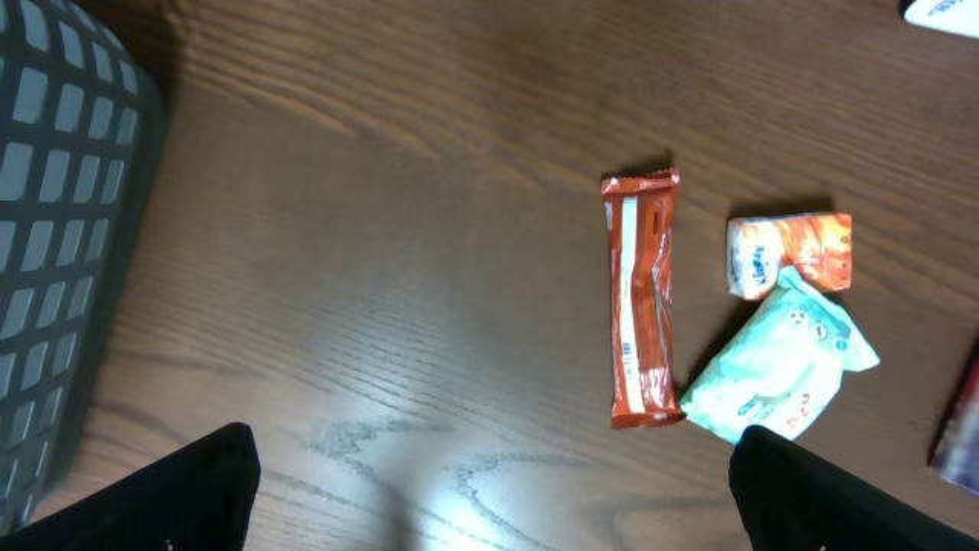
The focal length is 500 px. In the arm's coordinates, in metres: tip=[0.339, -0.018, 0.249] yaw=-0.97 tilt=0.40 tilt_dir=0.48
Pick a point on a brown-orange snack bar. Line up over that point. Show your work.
Brown-orange snack bar: at (640, 198)
Spot straight below the gripper: (472, 301)
Offset right in the picture ≈ 0.113 m
Offset up in the picture ≈ 0.073 m
Picture right, in the arm's axes = (cos(yaw), sin(yaw)) = (cos(-0.97), sin(-0.97)) = (0.565, -0.825)
Picture up, in the arm's axes = (-sin(yaw), cos(yaw)) = (0.825, 0.565)
Move = offset right * picture right + offset up * picture up = 0.113 * (0.565, -0.825) + 0.073 * (0.825, 0.565) = (0.124, -0.052) m
New position = tip + move = (0.339, -0.018) + (0.124, -0.052) = (0.463, -0.070) m
Length of the move = sqrt(0.124^2 + (-0.052)^2) = 0.134 m
Already lined up (within 0.02 m)? 0.134 >= 0.02, so no
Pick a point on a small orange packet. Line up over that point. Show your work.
Small orange packet: at (803, 242)
Spot straight below the gripper: (472, 301)
Offset right in the picture ≈ 0.218 m
Offset up in the picture ≈ 0.044 m
Picture right, in the arm's axes = (cos(yaw), sin(yaw)) = (cos(-0.97), sin(-0.97)) = (0.565, -0.825)
Picture up, in the arm's axes = (-sin(yaw), cos(yaw)) = (0.825, 0.565)
Move = offset right * picture right + offset up * picture up = 0.218 * (0.565, -0.825) + 0.044 * (0.825, 0.565) = (0.159, -0.155) m
New position = tip + move = (0.339, -0.018) + (0.159, -0.155) = (0.498, -0.173) m
Length of the move = sqrt(0.159^2 + (-0.155)^2) = 0.222 m
Already lined up (within 0.02 m)? 0.222 >= 0.02, so no
